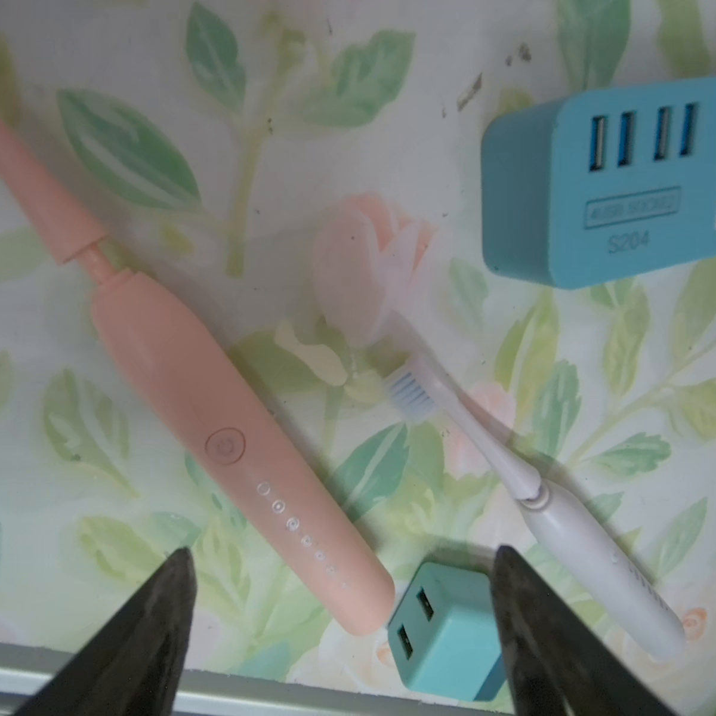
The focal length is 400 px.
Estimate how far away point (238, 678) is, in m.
0.165
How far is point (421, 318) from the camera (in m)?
0.142
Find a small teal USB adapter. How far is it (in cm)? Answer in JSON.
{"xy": [444, 625], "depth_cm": 15.5}
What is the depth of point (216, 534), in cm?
14.4
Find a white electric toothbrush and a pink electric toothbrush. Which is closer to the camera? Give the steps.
White electric toothbrush: at (593, 558), depth ≈ 16.8 cm
Pink electric toothbrush: at (209, 397), depth ≈ 10.8 cm
Comparison: 10.8 < 16.8
Answer: pink electric toothbrush
